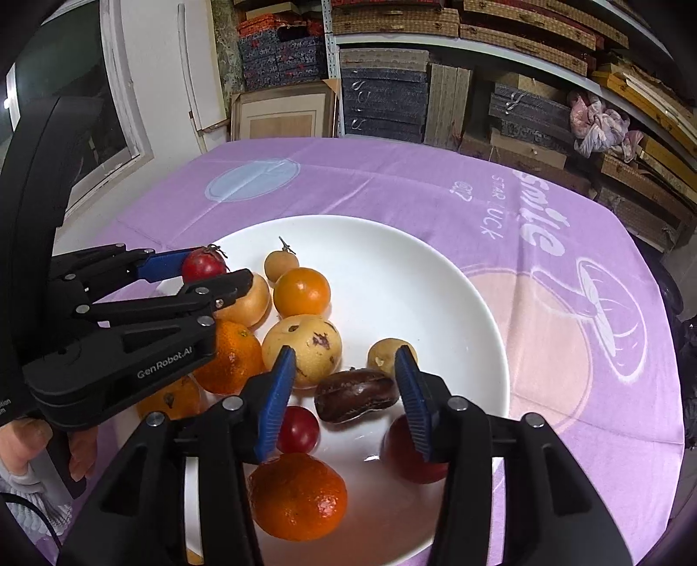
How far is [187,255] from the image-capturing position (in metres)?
0.164

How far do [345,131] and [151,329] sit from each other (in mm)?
1364

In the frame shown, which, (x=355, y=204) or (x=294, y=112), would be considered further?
(x=294, y=112)

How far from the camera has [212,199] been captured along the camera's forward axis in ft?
1.183

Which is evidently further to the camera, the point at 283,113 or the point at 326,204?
the point at 283,113

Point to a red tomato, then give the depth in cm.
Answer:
[202,265], 16.3 cm

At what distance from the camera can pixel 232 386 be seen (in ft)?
0.436

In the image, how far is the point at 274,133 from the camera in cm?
117.0

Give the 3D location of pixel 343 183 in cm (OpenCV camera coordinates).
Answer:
(-0.1, -14.3, 35.1)

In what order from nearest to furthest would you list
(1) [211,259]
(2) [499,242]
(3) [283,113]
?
(1) [211,259]
(2) [499,242]
(3) [283,113]

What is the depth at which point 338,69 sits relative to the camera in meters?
0.935

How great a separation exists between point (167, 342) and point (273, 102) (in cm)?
140.3

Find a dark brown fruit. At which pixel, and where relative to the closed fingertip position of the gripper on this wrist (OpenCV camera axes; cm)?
[357, 395], offset (0.5, 1.0, -2.0)

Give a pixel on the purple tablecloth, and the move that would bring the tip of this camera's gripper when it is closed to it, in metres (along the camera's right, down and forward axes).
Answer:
[566,244], offset (0.278, -0.090, 0.119)

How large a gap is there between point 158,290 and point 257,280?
93 mm

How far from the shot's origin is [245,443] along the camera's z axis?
0.200ft

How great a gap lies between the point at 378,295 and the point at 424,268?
0.040m

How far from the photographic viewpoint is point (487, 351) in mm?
139

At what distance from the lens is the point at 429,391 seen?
8.1 cm

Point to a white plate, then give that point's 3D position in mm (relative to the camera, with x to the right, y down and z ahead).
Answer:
[392, 244], at (38, -33, 206)

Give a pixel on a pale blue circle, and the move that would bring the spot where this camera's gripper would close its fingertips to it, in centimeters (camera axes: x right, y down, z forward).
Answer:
(253, 179), offset (-14.7, -21.0, 26.2)

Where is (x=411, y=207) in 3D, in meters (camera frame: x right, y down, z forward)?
(0.080, -0.094, 0.301)
